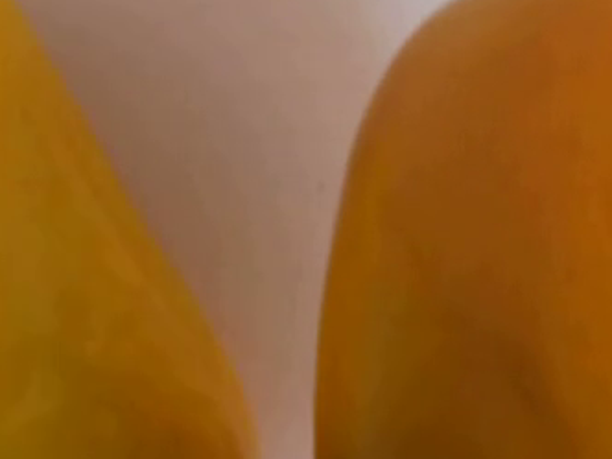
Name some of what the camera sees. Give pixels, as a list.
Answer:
- green-tipped mango [564, 349]

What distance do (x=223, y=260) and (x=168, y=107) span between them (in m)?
0.03

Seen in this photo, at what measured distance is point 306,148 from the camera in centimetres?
18.1

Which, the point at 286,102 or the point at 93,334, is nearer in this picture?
the point at 93,334

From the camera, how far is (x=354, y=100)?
0.18 metres

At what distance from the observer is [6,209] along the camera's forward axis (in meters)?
0.14

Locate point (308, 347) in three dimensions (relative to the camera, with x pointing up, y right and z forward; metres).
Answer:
(-0.020, 0.001, 0.188)

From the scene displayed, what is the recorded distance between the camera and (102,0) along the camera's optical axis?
0.18 m

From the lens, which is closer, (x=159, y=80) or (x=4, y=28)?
(x=4, y=28)

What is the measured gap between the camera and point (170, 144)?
7.16 inches

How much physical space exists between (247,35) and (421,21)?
26mm

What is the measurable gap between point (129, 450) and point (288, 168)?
0.06 metres

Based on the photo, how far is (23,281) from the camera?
14.0 cm

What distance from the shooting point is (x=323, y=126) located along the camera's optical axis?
0.591ft

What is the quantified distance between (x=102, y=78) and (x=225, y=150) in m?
0.02

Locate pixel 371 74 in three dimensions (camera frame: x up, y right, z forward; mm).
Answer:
(24, 10, 178)

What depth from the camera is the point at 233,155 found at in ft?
0.60
